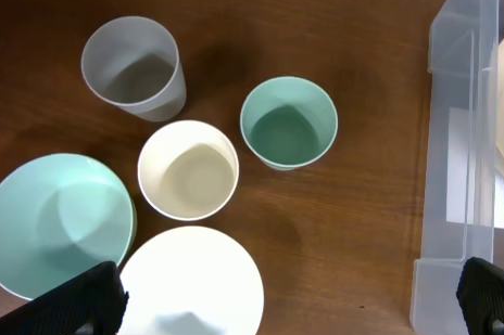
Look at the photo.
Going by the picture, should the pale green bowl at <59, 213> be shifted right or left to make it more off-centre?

left

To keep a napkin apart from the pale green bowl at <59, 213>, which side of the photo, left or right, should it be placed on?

right

